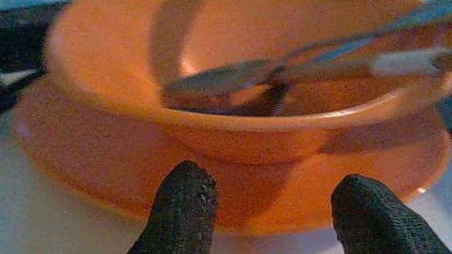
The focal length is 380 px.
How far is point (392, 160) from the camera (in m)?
0.178
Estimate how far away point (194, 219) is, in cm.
8.1
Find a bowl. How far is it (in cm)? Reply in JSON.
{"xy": [126, 39], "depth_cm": 19.7}
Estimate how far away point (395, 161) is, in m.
0.177
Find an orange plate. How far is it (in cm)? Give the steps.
Location: (274, 197)
Endpoints: (23, 146), (436, 179)
Size in the image = √((436 - 23)² + (179 - 146)²) = 414 px
Physical size ≈ 18.7 cm
Depth = focal length × physical size / size in the image = 380 × 18.7 / 414 = 17.2 cm
